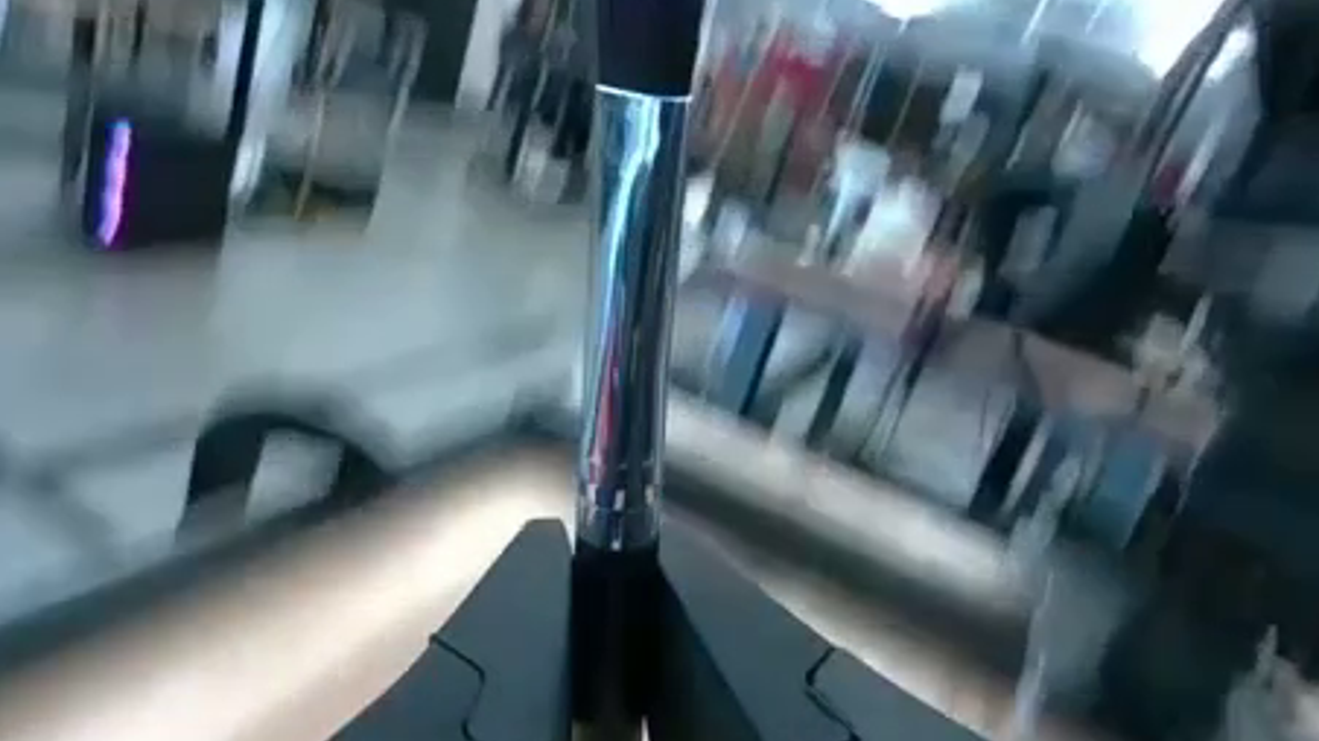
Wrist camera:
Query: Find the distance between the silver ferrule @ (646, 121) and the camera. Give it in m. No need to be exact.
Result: The silver ferrule @ (646, 121) appears at a camera distance of 0.08 m.
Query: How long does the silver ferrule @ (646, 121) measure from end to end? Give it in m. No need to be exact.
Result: The longest side of the silver ferrule @ (646, 121) is approximately 0.04 m.
